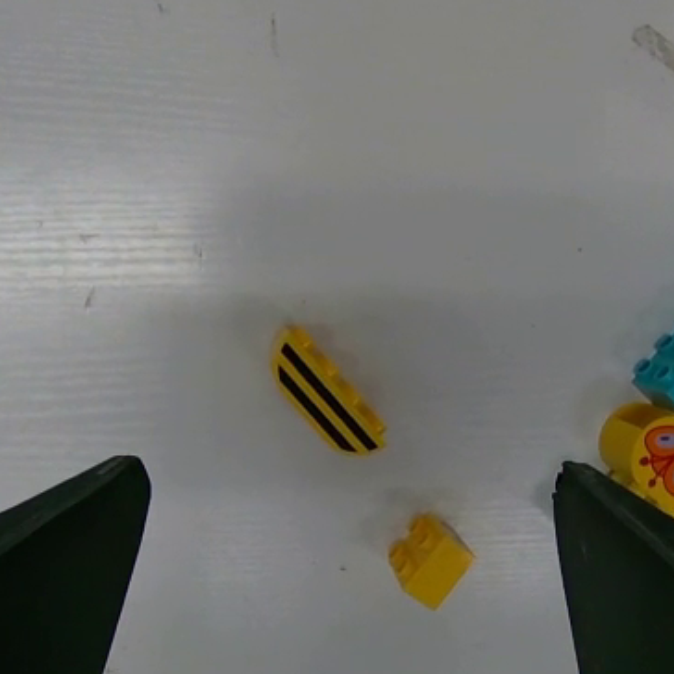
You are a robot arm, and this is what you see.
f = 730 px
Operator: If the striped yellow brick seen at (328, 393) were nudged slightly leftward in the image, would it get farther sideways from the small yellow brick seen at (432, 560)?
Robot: Yes.
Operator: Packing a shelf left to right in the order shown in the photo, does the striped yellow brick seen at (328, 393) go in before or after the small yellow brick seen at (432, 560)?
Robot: Before.
